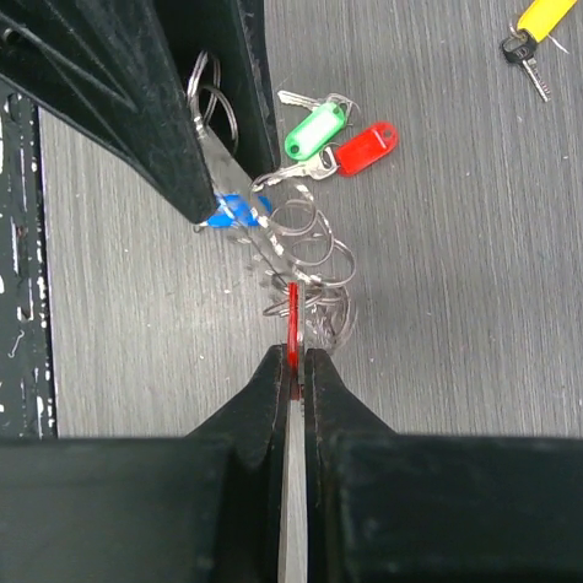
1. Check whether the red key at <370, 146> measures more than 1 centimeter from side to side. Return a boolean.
True
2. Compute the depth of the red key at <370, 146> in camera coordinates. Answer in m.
Looks like 0.331 meters.
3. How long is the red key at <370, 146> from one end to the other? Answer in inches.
Somewhere around 1.8 inches.
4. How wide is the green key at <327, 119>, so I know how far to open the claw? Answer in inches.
roughly 0.9 inches
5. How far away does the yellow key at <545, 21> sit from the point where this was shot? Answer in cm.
It's about 33.1 centimeters away.
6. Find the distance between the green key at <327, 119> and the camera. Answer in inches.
Approximately 13.2 inches.
